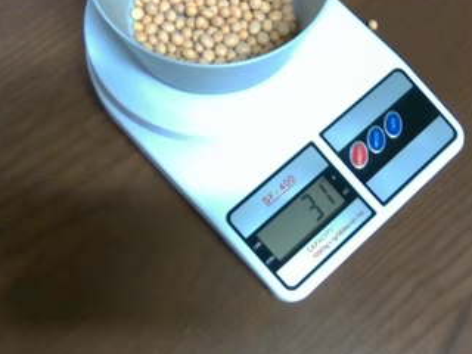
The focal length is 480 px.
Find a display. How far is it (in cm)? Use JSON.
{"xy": [320, 201], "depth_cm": 26.9}
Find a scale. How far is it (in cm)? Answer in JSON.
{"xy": [297, 157], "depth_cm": 27.1}
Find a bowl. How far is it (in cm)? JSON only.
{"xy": [208, 78], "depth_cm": 23.1}
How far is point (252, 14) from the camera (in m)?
0.261
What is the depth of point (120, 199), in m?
0.283
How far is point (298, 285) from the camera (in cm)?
26.0
